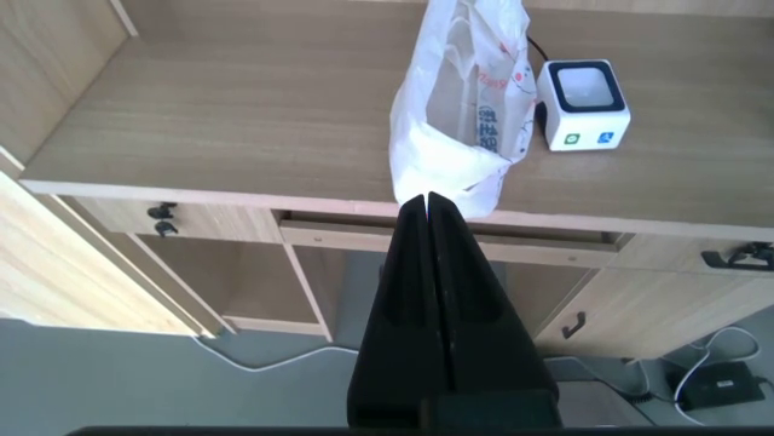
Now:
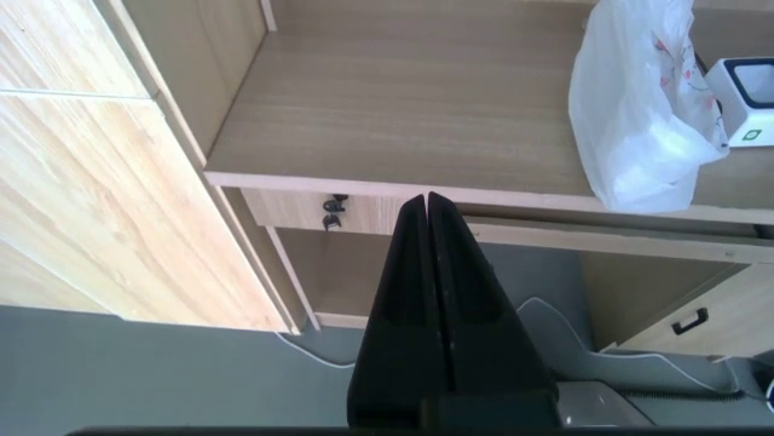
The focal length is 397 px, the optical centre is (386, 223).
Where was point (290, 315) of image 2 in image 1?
[195, 319]
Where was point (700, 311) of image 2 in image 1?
[579, 315]
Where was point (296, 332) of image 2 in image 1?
[210, 335]
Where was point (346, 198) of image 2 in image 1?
[174, 205]
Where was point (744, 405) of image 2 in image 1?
[656, 407]
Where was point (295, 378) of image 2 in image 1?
[207, 382]
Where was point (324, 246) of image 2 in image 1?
[238, 250]
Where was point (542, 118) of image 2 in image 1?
[374, 122]
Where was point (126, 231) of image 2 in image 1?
out of view
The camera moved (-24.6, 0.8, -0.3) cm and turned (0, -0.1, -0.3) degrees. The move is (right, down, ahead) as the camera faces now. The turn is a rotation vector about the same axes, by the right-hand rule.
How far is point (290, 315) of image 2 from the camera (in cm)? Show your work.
In image 1: (195, 319)
Lens distortion: small
Without the rotation = (195, 319) rotated by (0, 0.1, 0.3) degrees = (195, 318)
Disparity in x = 195 - 290 = -95 px
Pixels from centre = 195 - 386 = -191 px
Depth = (focal length · move right - pixels from centre · move ahead) / disparity = (397 · (-24.6) - (-191) · (-0.3)) / (-95) = (-9766.2 - 57.3) / (-95) = -9823.5 / (-95) = 103.4 cm
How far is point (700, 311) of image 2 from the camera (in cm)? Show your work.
In image 1: (579, 315)
Lens distortion: small
Without the rotation = (579, 315) rotated by (0, 0.1, 0.3) degrees = (579, 316)
Disparity in x = 579 - 700 = -121 px
Pixels from centre = 579 - 386 = 193 px
Depth = (focal length · move right - pixels from centre · move ahead) / disparity = (397 · (-24.6) - 193 · (-0.3)) / (-121) = (-9766.2 - (-57.9)) / (-121) = -9708.3 / (-121) = 80.2 cm
